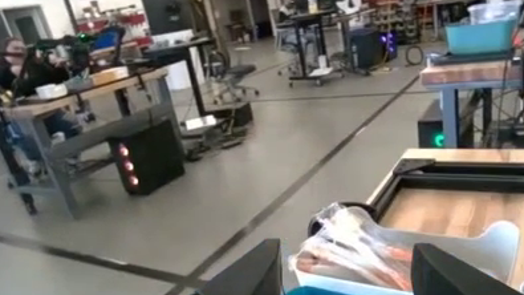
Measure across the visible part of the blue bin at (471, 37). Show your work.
Physical size ≈ 24.1 cm
Opposite edges: (448, 40), (512, 35)
Apparent size = √((512 − 448)² + (40 − 35)²) = 64 px
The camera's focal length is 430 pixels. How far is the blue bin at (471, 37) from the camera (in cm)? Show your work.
Distance = focal length × physical size / apparent size = 430 × 24.1 / 64 = 161.9 cm
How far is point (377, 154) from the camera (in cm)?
334.1
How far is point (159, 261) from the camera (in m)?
2.442
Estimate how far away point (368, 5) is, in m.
5.799
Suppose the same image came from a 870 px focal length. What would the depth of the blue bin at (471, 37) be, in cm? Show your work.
Distance = focal length × physical size / apparent size = 870 × 24.1 / 64 = 327.6 cm
